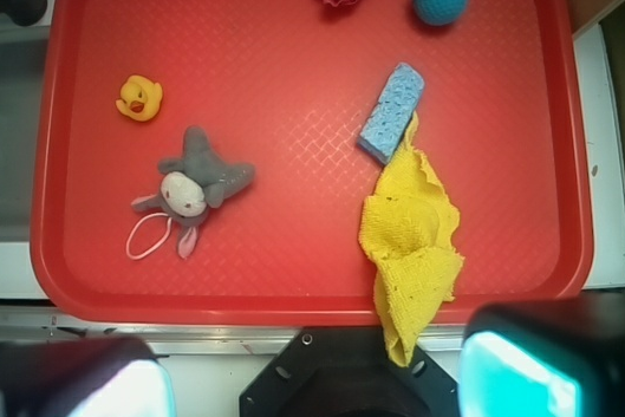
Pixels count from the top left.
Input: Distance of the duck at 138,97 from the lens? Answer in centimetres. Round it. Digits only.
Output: 28
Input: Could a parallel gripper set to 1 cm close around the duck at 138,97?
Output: no
